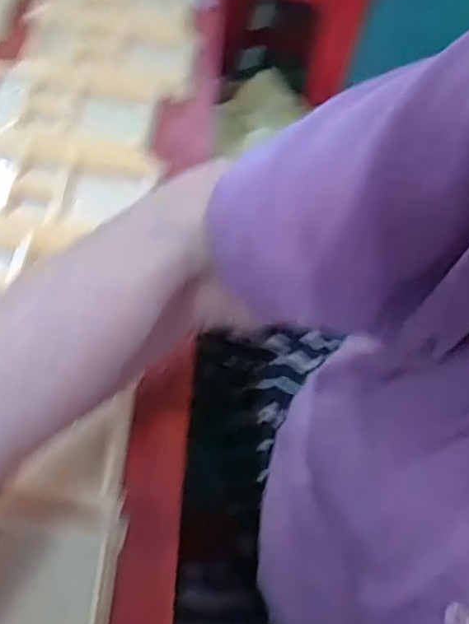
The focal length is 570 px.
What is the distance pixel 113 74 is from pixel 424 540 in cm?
37.8

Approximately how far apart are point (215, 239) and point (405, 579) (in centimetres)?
17.8

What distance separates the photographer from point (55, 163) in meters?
0.378

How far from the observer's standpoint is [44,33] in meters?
0.450

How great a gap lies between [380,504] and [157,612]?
0.116m

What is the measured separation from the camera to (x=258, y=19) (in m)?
1.396

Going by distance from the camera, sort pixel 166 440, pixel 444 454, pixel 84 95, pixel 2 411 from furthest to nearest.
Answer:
pixel 84 95, pixel 166 440, pixel 444 454, pixel 2 411

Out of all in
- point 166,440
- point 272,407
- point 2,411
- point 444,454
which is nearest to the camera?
point 2,411

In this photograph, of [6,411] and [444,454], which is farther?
[444,454]

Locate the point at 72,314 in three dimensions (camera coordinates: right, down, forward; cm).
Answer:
(-6.0, 0.1, 20.4)

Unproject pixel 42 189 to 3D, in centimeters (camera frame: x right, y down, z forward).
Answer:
(-12.9, -8.1, 36.4)

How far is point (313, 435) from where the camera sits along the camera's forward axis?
0.359 m

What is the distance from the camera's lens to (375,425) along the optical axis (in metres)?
0.288

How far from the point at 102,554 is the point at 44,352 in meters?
0.111

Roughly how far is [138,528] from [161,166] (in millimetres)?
243

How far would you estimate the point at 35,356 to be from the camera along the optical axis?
0.652 feet

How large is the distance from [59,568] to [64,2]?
1.474 ft

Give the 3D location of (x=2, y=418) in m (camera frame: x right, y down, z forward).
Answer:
(-0.082, 0.038, 0.192)

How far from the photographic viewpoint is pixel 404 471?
27.1 cm

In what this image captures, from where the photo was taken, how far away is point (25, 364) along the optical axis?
197 millimetres

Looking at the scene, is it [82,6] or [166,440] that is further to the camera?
[82,6]

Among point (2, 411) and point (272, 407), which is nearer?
point (2, 411)

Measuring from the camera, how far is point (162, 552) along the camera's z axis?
26.5cm
